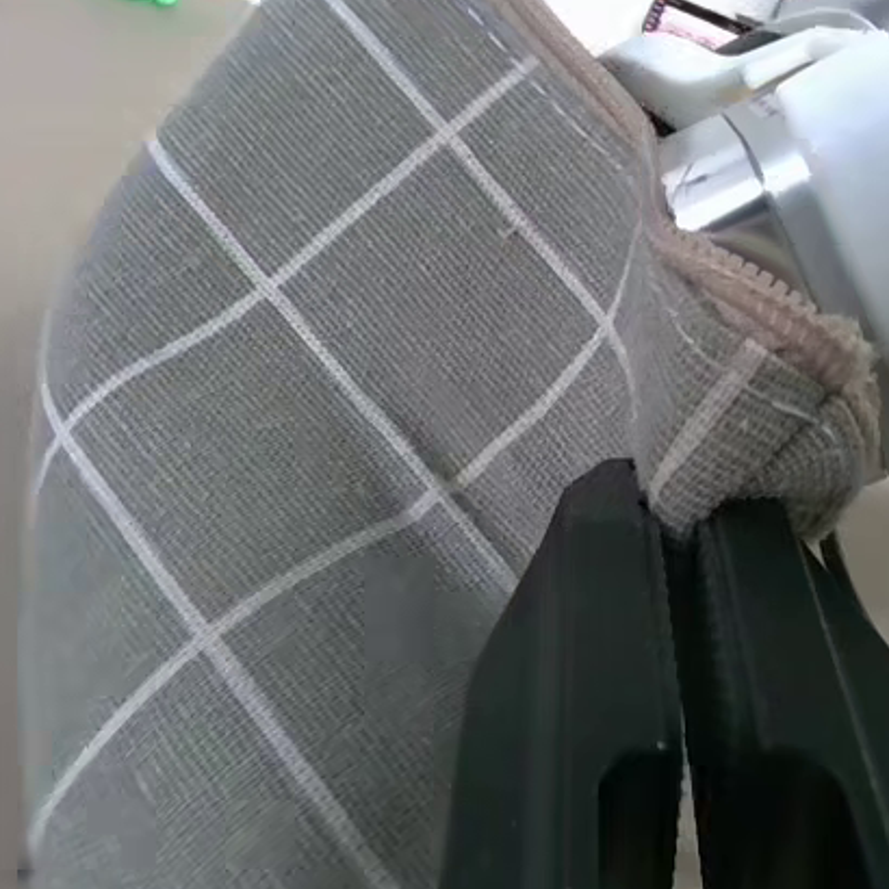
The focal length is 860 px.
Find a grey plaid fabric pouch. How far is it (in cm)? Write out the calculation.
Location: (387, 289)
Opposite edges: (29, 777), (653, 147)
Apparent size = √((653 - 29)² + (777 - 147)²) = 887 px
Real size ≈ 10.9 cm
Distance from the camera = focal length · real size / apparent size = 860 · 10.9 / 887 = 10.6 cm
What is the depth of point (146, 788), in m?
0.094
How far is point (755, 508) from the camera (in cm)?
7.4
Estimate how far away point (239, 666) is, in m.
0.097
